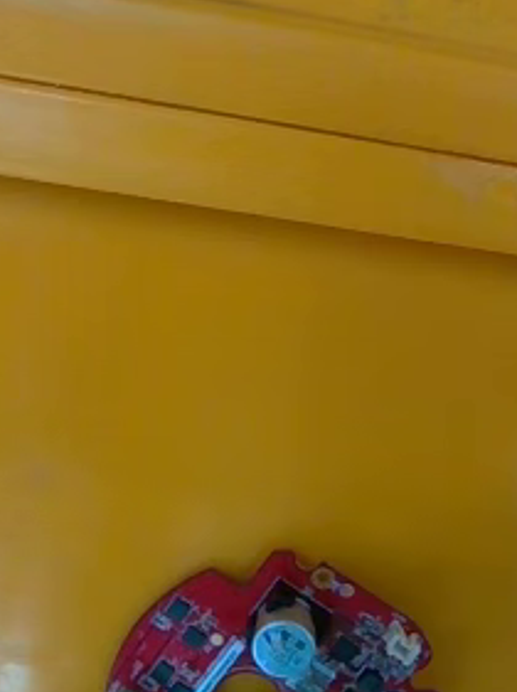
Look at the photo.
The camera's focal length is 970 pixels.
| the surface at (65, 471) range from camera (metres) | 0.245 |
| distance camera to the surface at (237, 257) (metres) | 0.231 |
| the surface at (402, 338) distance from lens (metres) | 0.239 |
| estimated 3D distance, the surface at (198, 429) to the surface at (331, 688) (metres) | 0.079 |
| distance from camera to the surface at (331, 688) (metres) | 0.256 |
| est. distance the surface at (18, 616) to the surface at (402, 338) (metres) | 0.126 |
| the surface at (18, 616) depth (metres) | 0.257 |
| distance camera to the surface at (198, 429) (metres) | 0.244 |
